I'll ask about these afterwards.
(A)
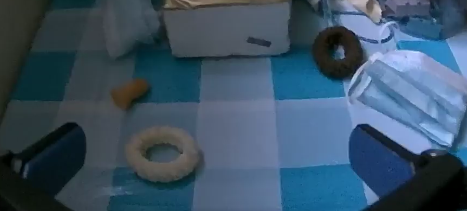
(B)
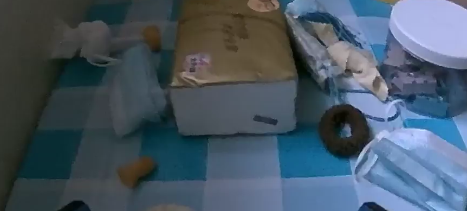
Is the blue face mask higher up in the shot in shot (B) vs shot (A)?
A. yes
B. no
B. no
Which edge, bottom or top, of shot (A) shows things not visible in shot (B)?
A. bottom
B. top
A. bottom
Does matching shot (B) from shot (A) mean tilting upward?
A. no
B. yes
B. yes
